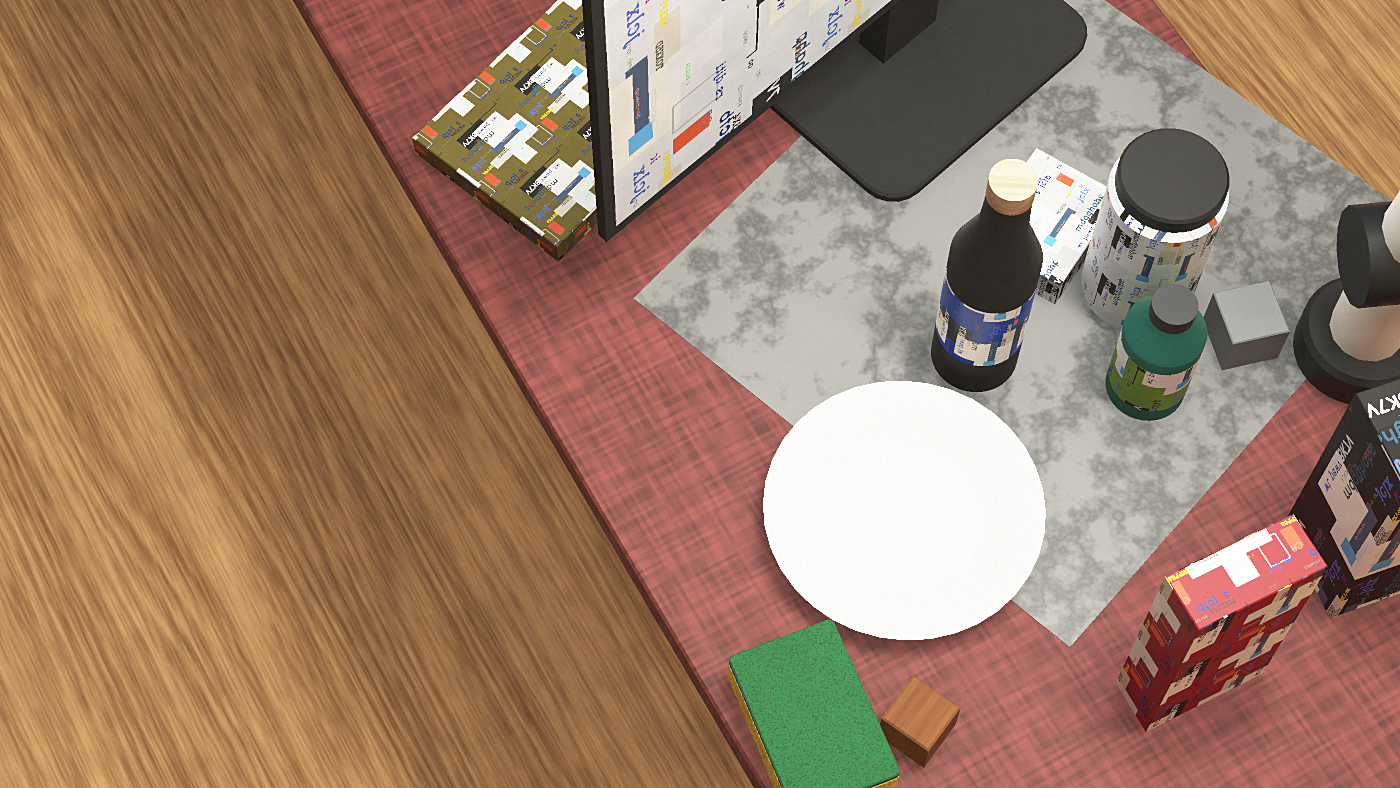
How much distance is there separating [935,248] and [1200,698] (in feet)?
1.22

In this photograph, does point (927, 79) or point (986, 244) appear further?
point (927, 79)

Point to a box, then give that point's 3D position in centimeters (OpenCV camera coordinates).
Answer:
(1219, 621), at (29.9, 13.1, 141.2)

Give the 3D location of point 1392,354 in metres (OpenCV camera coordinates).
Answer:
(0.467, -0.027, 1.651)

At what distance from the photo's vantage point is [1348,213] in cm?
156.8

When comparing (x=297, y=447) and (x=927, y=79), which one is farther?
(x=297, y=447)

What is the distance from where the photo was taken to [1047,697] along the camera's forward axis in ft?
5.20

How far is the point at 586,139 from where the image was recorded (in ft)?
5.72

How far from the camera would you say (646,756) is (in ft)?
7.45

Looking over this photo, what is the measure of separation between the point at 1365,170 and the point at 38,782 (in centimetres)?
146.1

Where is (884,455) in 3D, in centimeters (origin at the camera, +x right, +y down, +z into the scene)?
(12.5, 4.2, 165.4)

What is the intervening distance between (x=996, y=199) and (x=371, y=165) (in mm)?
1194

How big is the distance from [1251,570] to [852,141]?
48.6 centimetres

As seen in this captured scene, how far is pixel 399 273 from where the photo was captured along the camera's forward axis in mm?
2496

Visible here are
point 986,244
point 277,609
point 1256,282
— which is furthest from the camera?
point 277,609

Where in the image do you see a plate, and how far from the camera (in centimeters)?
(904, 510), 163.7 centimeters

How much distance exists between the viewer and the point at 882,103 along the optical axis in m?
1.77

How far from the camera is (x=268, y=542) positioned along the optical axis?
236.5cm

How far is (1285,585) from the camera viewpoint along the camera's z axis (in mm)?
1419
